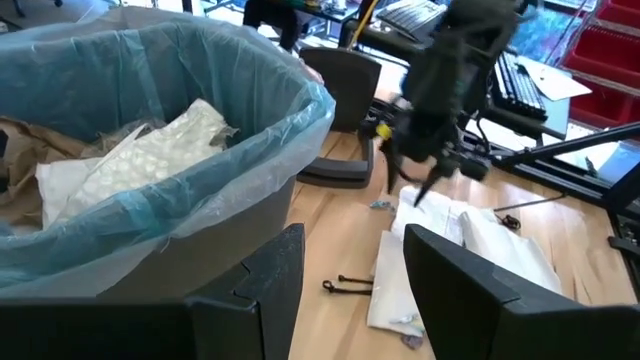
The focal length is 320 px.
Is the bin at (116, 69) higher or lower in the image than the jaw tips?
higher
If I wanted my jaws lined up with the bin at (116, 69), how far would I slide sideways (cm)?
18.6 to the left
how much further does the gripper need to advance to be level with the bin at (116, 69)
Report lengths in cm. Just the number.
19.1
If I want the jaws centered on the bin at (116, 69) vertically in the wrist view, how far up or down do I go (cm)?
5.3 up
